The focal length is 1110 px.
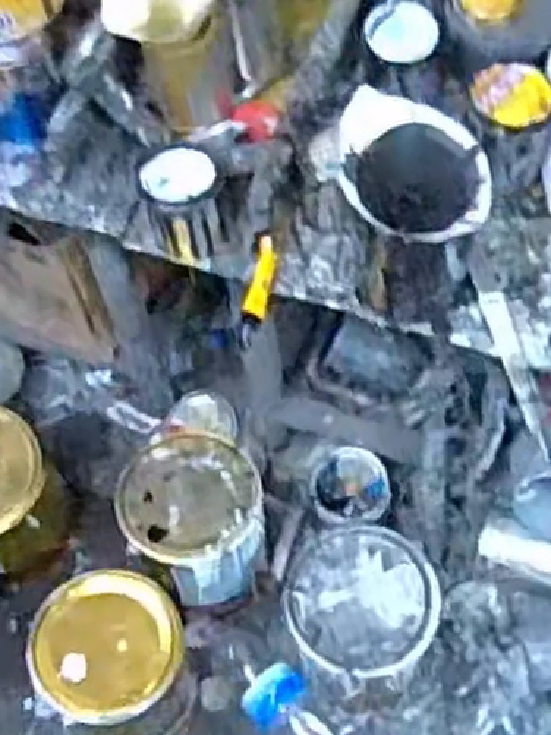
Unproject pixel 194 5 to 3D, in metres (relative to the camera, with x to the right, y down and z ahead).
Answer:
(-0.068, -0.302, 0.939)

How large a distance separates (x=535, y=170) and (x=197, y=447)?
1.660 feet

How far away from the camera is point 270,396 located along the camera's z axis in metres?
1.335

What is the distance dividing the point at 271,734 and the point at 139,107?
2.314 ft

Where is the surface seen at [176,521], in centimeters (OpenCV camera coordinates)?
(-10.8, 17.0, 121.4)

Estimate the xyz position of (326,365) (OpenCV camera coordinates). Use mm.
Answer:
(58, -2, 1277)

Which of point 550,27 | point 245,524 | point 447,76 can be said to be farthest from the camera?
point 245,524

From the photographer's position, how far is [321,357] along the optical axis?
50.15 inches

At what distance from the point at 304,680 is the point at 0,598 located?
1.247ft

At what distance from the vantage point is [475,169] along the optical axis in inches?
32.66

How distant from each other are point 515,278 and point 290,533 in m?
0.540

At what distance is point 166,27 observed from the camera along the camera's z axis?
93.9cm

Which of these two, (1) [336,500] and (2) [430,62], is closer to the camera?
(2) [430,62]

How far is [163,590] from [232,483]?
0.143m

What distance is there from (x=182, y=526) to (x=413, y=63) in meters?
0.543

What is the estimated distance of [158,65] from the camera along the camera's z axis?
0.950 m

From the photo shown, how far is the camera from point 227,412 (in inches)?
57.15

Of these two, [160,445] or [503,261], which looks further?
[160,445]

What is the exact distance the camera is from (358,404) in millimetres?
1282

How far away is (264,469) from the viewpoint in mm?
1441

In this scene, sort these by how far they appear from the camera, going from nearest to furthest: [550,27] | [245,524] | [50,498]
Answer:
[550,27] → [245,524] → [50,498]

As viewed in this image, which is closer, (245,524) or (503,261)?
(503,261)

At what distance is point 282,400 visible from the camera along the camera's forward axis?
52.82 inches
